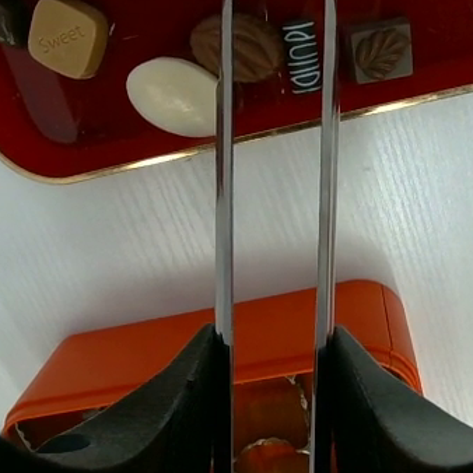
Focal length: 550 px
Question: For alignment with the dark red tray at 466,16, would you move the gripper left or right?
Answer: right

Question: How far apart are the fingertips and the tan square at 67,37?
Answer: about 13.9cm

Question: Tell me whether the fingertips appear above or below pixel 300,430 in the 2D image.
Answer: above

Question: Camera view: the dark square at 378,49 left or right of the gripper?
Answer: right

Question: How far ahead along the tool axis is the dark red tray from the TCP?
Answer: about 11.4cm

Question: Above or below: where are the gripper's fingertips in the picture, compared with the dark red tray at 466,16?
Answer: below

